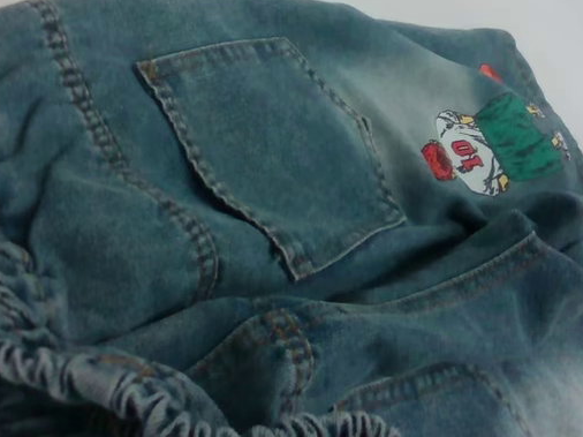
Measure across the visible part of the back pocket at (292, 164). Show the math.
Actual size ≈ 11.6 cm
Endpoints: (221, 43), (345, 255)
Size in pixels = √((345 - 221)² + (255 - 43)²) = 246 px
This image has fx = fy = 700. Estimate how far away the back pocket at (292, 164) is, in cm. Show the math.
Depth = focal length × actual size / size in pixels = 700 × 11.6 / 246 = 33.0 cm
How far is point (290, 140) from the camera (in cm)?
33.3
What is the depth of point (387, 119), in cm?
39.2
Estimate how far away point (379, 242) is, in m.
0.316
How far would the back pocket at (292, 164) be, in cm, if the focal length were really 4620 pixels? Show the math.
Depth = focal length × actual size / size in pixels = 4620 × 11.6 / 246 = 217.9 cm
